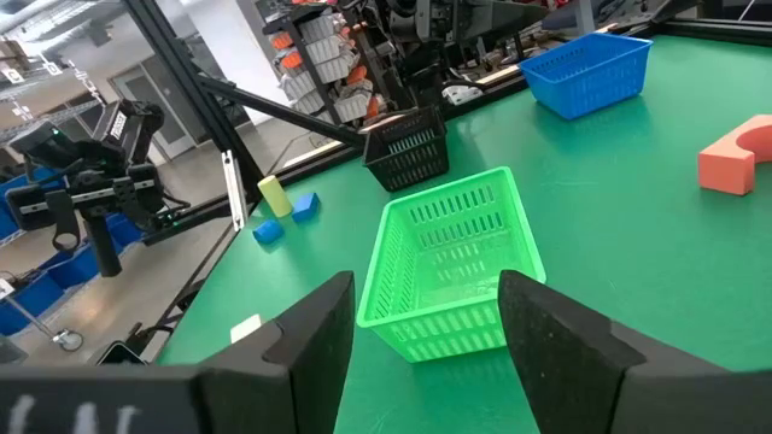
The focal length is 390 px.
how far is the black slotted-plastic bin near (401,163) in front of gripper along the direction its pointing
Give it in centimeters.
approximately 36.8 centimeters
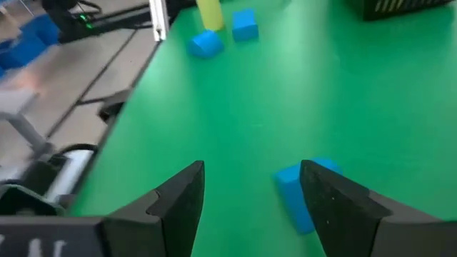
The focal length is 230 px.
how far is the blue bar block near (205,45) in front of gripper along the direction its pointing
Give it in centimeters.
approximately 18.8 centimeters
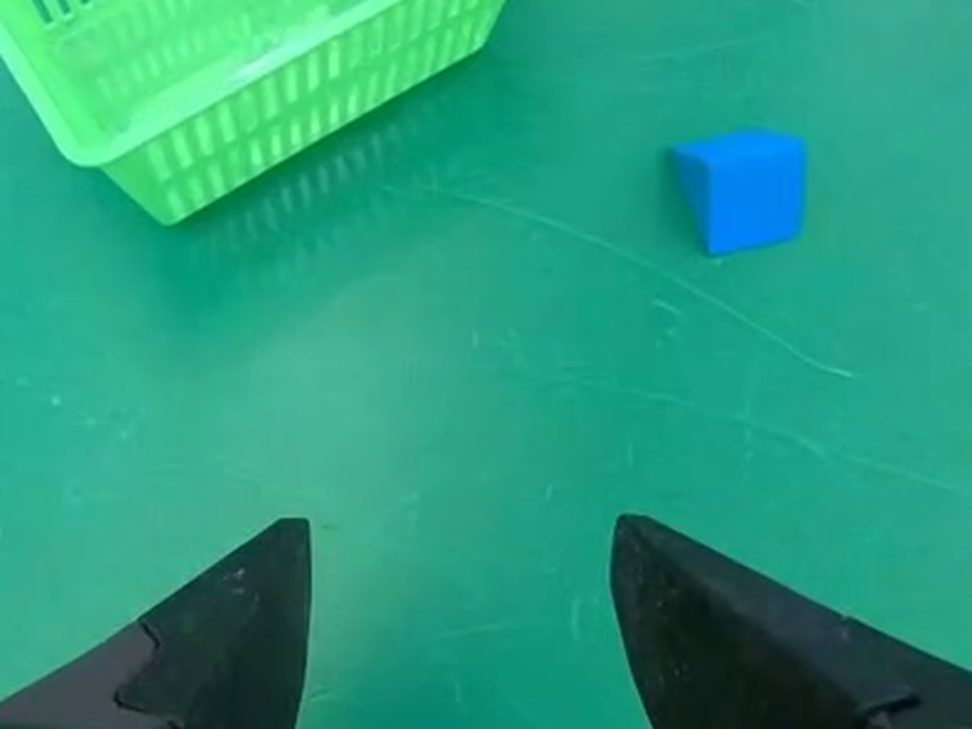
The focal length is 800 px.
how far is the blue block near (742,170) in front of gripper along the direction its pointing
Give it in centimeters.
approximately 14.4 centimeters
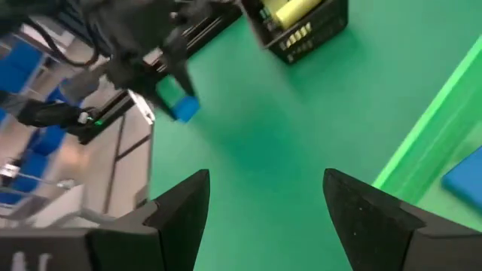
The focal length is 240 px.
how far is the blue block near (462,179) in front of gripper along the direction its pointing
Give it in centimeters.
approximately 4.0 centimeters
